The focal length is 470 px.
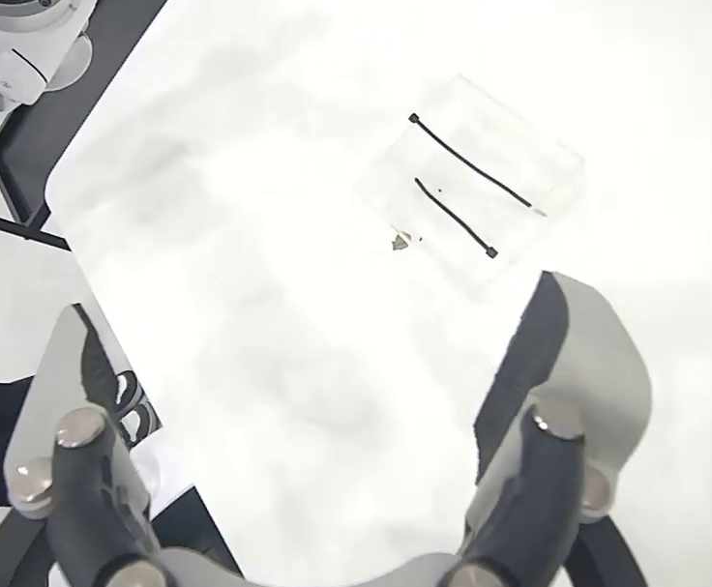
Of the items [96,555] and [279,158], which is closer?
[96,555]

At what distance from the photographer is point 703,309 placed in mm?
241

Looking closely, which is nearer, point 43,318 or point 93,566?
point 93,566

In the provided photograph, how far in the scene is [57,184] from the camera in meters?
0.52

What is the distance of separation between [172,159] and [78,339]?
384mm

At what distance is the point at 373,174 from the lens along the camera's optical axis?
0.34 meters

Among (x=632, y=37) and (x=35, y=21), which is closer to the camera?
(x=35, y=21)

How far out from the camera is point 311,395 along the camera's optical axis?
1.085ft

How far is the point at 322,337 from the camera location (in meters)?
0.34

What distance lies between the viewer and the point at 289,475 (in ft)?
1.07

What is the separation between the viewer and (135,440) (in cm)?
107.4

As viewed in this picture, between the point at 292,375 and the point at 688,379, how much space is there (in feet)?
0.77

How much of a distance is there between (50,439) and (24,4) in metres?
0.26

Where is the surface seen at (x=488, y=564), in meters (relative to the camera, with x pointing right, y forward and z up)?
(0.018, 0.068, -0.037)

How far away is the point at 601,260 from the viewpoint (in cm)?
26.5

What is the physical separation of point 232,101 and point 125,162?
14.6 cm

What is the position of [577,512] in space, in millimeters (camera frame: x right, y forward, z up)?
(33, 74, -33)
